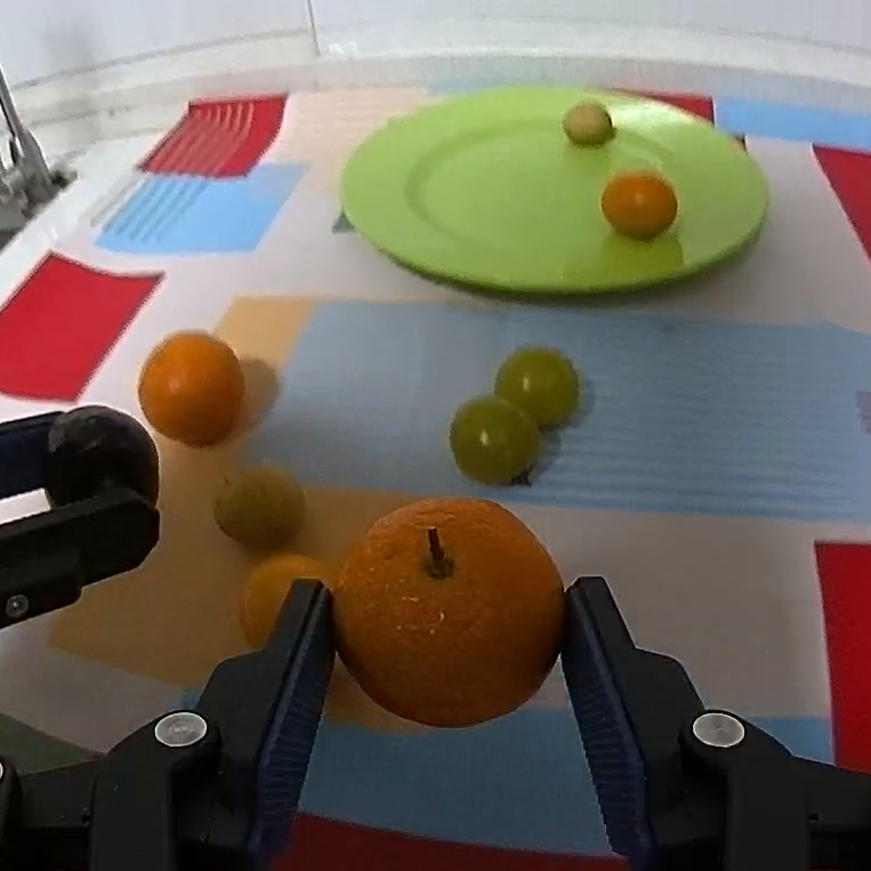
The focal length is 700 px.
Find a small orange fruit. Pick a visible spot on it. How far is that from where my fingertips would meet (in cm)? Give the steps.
Where the fingertips would meet: at (453, 601), depth: about 12.9 cm
Small orange fruit: at (193, 381), depth: about 23.4 cm
Forward = object depth - fingertip depth = 23.4 - 12.9 = 10.5 cm
Right of the fingertips: about -8.9 cm
Down from the fingertips: about -4.5 cm
Distance = sqrt(forward^2 + right^2 + down^2) = sqrt(10.5^2 + (-8.9)^2 + (-4.5)^2) = 14.5 cm
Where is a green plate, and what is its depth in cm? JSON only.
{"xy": [478, 191], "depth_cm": 35.7}
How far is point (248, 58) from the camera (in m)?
0.457
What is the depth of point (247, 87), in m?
0.464
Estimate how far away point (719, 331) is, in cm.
27.2
